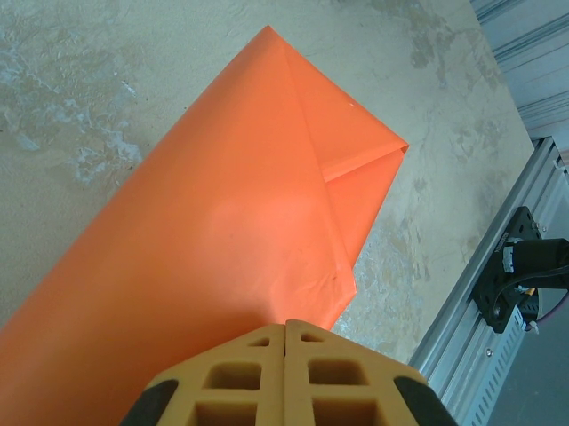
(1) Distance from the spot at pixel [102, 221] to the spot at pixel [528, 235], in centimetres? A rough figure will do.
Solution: 58 centimetres
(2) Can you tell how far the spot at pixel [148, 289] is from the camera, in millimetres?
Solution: 79 millimetres
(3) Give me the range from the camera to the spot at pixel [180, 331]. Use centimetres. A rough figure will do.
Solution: 8 centimetres
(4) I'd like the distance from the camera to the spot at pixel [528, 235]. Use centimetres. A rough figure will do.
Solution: 50 centimetres
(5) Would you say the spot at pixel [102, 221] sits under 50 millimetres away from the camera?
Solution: no
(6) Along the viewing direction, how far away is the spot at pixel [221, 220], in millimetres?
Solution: 88 millimetres
